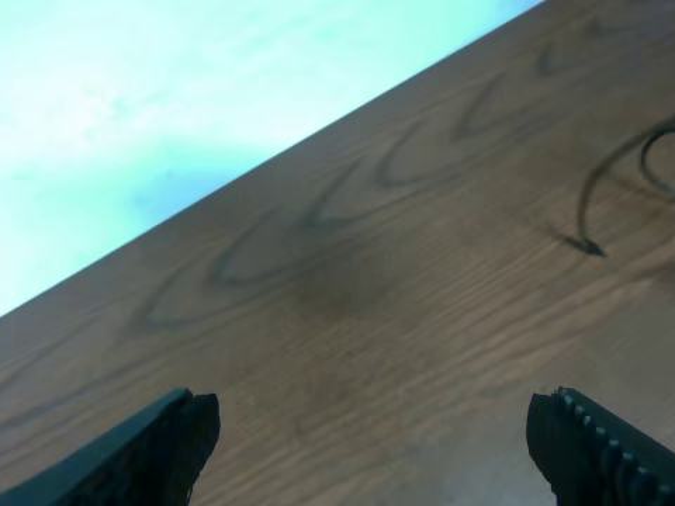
### farther from camera: the surface at (59, 470) or the surface at (422, 76)? Format: JSON
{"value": "surface at (422, 76)"}

### From the camera, how far is the surface at (452, 250)? (in meters) Format: JSON
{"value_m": 0.447}

### If you stretched a string from the surface at (421, 45) straight to the surface at (452, 250), how long would it be? (in meters) Format: JSON
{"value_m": 0.252}

